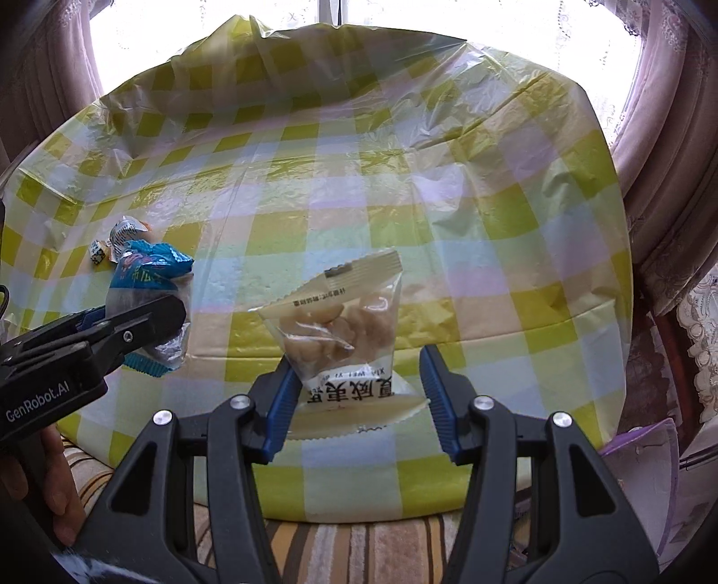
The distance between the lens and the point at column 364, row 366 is 9.5 centimetres.
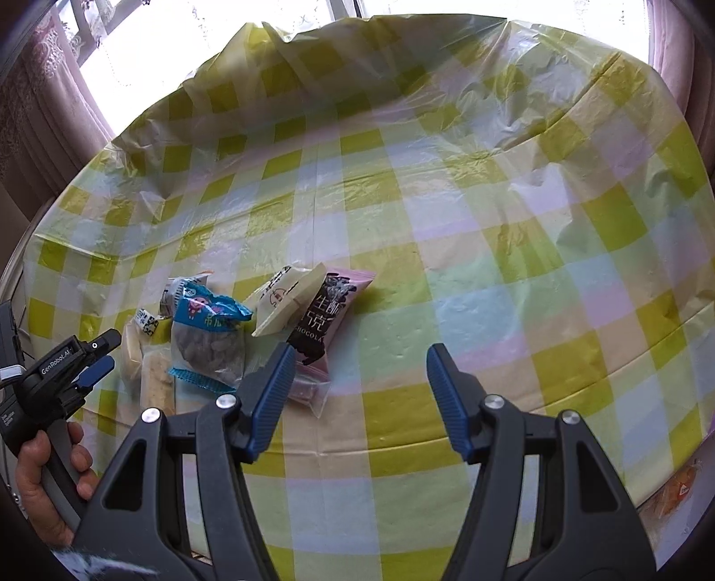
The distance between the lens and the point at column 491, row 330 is 16.6 centimetres.
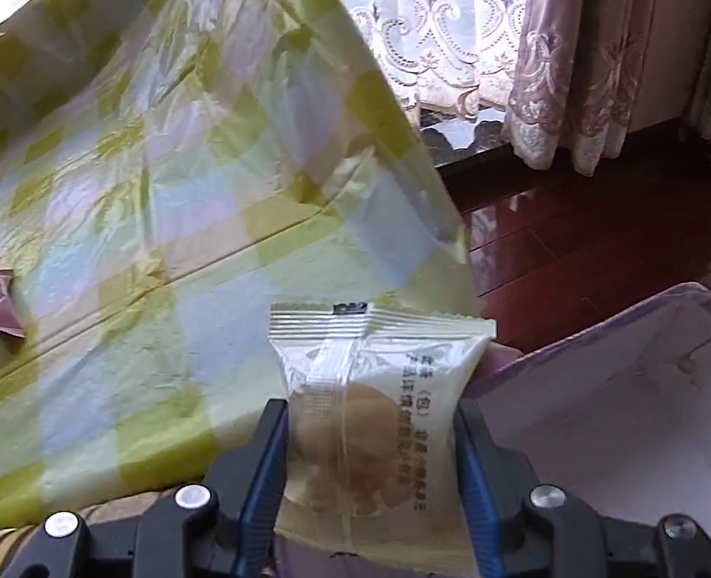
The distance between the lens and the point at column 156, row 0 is 47.1 centimetres.
